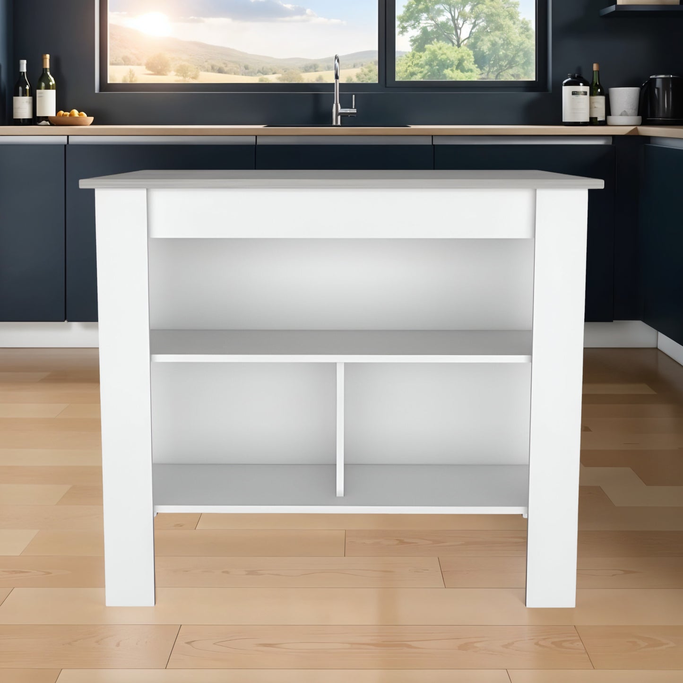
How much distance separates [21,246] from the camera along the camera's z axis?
147 inches

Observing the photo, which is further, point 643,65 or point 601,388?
point 643,65

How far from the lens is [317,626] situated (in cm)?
161

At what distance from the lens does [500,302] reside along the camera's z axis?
1.96m

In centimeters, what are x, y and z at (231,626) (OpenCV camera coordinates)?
(-20, 51, 161)

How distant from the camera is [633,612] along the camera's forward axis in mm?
1653

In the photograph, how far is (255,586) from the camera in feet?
5.78

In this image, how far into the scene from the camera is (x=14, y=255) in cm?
373

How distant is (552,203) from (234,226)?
57cm

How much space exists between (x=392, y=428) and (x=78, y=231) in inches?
87.5

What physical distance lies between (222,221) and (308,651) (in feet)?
2.50

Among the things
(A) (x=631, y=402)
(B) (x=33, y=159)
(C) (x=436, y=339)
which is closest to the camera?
(C) (x=436, y=339)

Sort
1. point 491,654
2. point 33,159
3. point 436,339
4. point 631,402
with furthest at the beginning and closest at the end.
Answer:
1. point 33,159
2. point 631,402
3. point 436,339
4. point 491,654

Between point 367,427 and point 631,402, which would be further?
point 631,402

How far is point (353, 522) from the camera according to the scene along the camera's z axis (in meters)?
2.09

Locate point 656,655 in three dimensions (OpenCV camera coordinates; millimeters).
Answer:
(529, 527, 1507)

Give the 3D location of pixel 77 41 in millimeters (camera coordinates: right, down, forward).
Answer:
(-1228, -1397, 4180)

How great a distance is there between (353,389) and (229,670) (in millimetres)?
718

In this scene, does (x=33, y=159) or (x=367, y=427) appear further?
(x=33, y=159)

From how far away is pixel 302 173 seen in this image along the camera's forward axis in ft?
6.27

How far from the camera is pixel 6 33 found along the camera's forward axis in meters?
4.08

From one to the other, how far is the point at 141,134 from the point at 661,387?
7.44ft

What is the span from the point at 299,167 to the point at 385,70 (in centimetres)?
91
